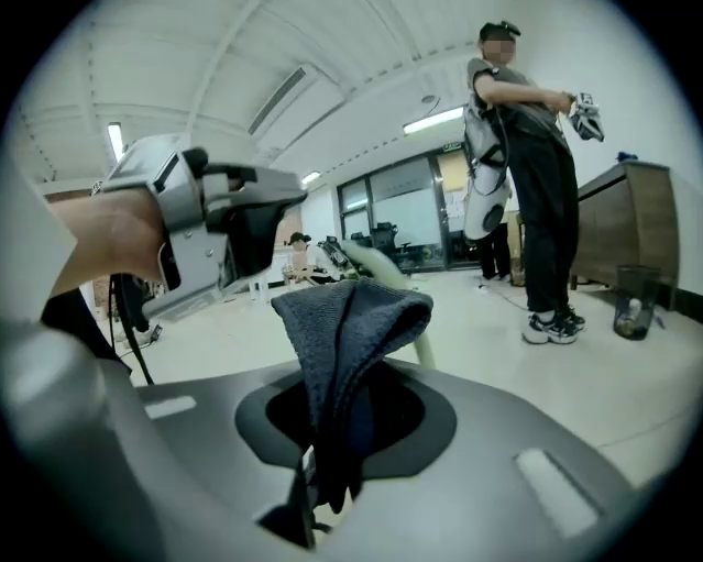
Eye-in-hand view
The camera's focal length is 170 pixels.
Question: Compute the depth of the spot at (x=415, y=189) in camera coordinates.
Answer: 317 centimeters

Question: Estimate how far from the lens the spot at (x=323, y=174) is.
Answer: 387 centimeters

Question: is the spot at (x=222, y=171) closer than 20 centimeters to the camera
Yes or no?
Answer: Yes

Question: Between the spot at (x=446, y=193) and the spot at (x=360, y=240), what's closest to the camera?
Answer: The spot at (x=446, y=193)

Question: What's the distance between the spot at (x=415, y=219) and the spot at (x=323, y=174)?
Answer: 263 centimeters

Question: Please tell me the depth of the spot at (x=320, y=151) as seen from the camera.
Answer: 296 centimeters

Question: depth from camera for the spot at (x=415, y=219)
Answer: 329 centimeters

